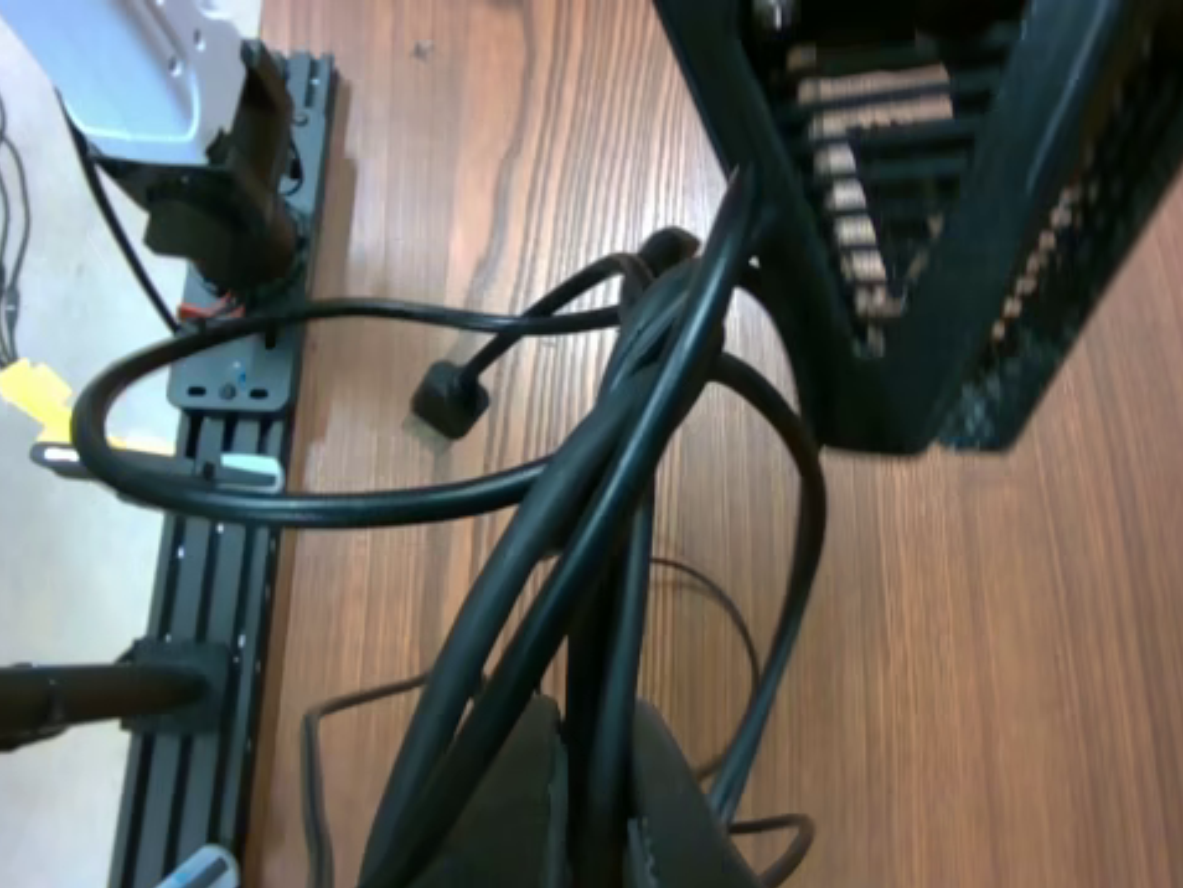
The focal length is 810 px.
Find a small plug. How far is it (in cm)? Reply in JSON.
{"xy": [450, 400], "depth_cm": 48.4}
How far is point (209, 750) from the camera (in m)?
0.413
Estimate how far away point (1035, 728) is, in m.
0.457
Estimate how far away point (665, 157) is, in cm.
53.7
